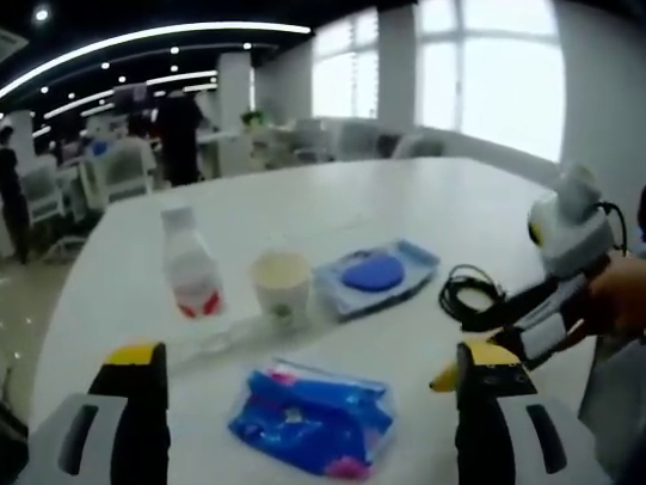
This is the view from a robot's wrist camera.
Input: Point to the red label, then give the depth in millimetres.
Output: (x=200, y=305), 217mm
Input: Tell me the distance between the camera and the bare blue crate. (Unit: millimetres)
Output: not in view
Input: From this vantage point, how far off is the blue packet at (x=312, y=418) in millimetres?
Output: 180mm
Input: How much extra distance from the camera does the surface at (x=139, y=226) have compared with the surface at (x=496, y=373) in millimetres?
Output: 473mm
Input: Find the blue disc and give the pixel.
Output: (x=377, y=275)
